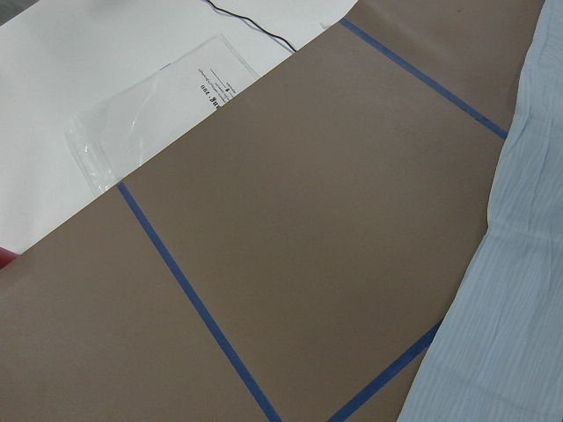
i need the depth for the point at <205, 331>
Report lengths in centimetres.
Roughly 45 cm.
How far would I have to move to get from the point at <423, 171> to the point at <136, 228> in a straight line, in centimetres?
I get 36 cm.
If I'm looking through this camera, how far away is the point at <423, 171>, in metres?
Roughly 0.48 m from the viewpoint.
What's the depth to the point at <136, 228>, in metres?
It's 0.53 m away.
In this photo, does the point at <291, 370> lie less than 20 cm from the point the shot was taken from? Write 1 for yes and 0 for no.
0
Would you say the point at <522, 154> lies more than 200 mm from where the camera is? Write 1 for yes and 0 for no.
1
